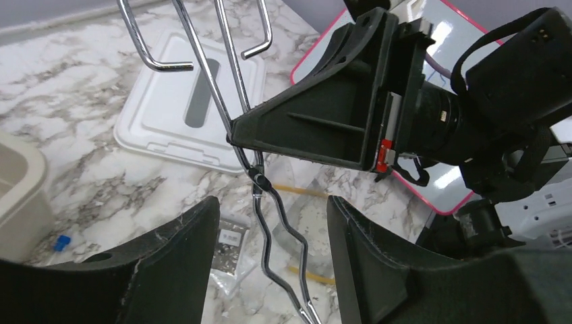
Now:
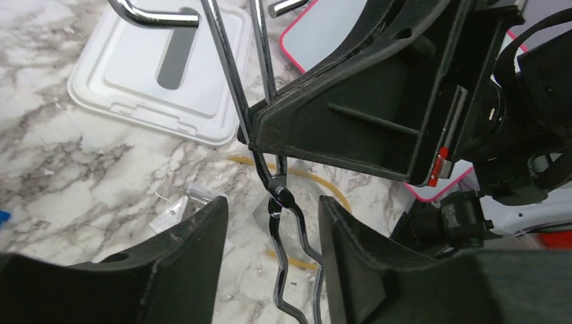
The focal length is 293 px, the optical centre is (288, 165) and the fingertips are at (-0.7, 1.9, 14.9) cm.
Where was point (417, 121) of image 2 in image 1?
[364, 121]
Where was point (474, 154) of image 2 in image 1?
[446, 155]
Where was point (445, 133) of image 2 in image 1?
[384, 128]
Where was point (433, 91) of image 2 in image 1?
[371, 98]
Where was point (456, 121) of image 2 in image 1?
[395, 119]
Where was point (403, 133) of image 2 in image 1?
[353, 131]
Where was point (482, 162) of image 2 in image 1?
[463, 164]
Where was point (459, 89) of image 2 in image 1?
[390, 94]
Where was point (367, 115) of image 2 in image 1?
[321, 119]
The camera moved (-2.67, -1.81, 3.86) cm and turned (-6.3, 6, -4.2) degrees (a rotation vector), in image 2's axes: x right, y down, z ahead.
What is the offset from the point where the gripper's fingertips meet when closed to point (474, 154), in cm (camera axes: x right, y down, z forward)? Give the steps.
Same point in image 1: (446, 155)
Lens distortion: small
Without the rotation = (446, 155) rotated by (6.3, -6, 4.2) degrees = (411, 134)
Parallax in x = 411 - 474 = -63 px
Pixels from centre = 411 - 288 = 123 px
Depth = (focal length · move right - pixels from centre · move ahead) / parallax = (293 · (-2.67) - 123 · 3.86) / (-63) = (-782.31 - 474.78) / (-63) = -1257.09 / (-63) = 20.0 cm
Right of the camera = (x - centre x) · depth / focal length = (474 - 288) · 20.0 / 293 = 12.7 cm
Down from the camera = (y - centre y) · depth / focal length = (154 - 165) · 20.0 / 293 = -0.8 cm
Offset = (right, down, depth) - fingertips = (12.7, -0.8, 20.0) - (-0.7, 1.9, 14.9) = (13.4, -2.7, 5.1) cm
Between the fingers? no
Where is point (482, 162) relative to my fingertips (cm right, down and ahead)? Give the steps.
Same point in image 1: (463, 164)
Lens distortion: small
Without the rotation = (463, 164) rotated by (6.3, -6, 4.2) degrees = (425, 144)
Parallax in x = 425 - 482 = -57 px
Pixels from centre = 425 - 288 = 137 px
Depth = (focal length · move right - pixels from centre · move ahead) / parallax = (293 · (-2.67) - 137 · 3.86) / (-57) = (-782.31 - 528.82) / (-57) = -1311.13 / (-57) = 23.0 cm
Right of the camera ≈ 15.4 cm
Down from the camera ≈ -0.2 cm
Offset = (right, down, depth) - fingertips = (15.4, -0.2, 23.0) - (-0.7, 1.9, 14.9) = (16.1, -2.1, 8.1) cm
Between the fingers? no
